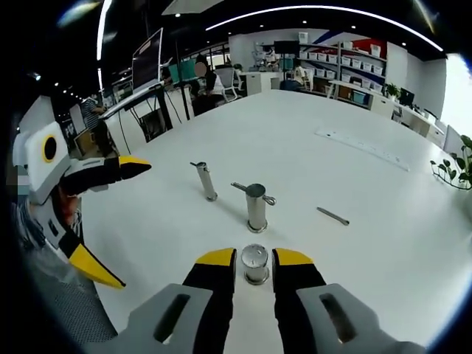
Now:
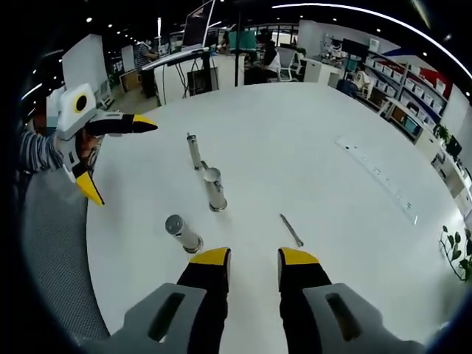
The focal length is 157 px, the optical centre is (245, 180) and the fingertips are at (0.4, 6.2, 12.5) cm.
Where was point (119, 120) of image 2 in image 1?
[102, 167]
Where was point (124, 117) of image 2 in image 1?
[106, 163]
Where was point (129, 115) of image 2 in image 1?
[112, 159]
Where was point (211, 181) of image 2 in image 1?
[258, 198]
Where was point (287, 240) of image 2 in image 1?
[332, 227]
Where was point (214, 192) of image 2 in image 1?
[261, 207]
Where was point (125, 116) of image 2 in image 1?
[107, 162]
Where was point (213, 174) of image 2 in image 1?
[259, 190]
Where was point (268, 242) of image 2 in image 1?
[323, 235]
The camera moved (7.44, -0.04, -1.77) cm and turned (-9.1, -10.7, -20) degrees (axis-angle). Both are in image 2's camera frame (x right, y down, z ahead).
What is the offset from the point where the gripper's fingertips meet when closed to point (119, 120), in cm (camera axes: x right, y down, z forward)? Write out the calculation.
In image 1: (102, 167)
Lens distortion: too large to triangulate
Depth ≈ 17.8 cm
Right of the camera ≈ -20.5 cm
Down from the camera ≈ -9.7 cm
Offset = (right, down, depth) - fingertips = (-20.5, -9.7, 17.8) - (0.4, 6.2, 12.5) = (-20.9, -15.9, 5.3) cm
Between the fingers? no
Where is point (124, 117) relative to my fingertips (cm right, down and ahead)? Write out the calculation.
In image 1: (106, 163)
Lens distortion: too large to triangulate
Depth ≈ 18.3 cm
Right of the camera ≈ -20.0 cm
Down from the camera ≈ -10.3 cm
Offset = (right, down, depth) - fingertips = (-20.0, -10.3, 18.3) - (0.4, 6.2, 12.5) = (-20.4, -16.5, 5.8) cm
Between the fingers? no
